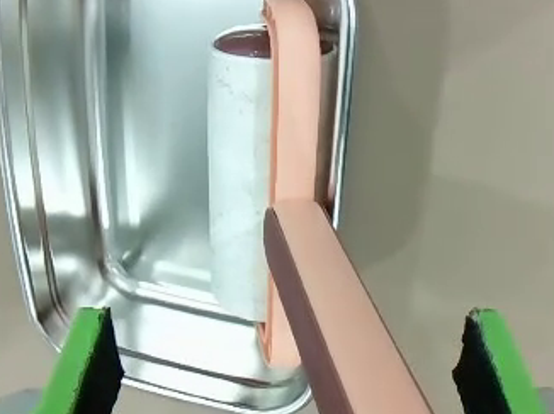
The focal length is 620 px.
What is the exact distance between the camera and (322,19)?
7.98 inches

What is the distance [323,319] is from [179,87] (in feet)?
0.470

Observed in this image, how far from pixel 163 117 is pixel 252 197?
73mm

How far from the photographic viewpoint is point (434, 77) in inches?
8.56

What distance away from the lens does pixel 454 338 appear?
263mm

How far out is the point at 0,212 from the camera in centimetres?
30.6

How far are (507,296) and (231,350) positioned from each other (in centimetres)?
12.0

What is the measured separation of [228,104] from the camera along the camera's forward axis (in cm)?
19.6

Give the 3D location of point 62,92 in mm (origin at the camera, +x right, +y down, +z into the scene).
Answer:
(-88, -46, 238)

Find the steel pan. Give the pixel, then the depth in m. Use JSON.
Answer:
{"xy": [53, 87], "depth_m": 0.233}

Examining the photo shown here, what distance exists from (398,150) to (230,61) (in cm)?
8.0

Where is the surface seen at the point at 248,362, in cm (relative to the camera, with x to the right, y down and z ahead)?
(-1.2, 6.6, 25.7)

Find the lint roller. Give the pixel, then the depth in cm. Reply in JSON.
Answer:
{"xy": [238, 175], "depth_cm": 20.4}

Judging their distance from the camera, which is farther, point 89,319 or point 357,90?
point 357,90

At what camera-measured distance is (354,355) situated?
12.2cm

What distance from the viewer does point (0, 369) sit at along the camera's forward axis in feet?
1.200

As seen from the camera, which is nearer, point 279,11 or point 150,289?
point 279,11

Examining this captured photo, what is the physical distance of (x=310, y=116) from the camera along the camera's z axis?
17.5 centimetres

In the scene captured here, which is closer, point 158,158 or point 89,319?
point 89,319
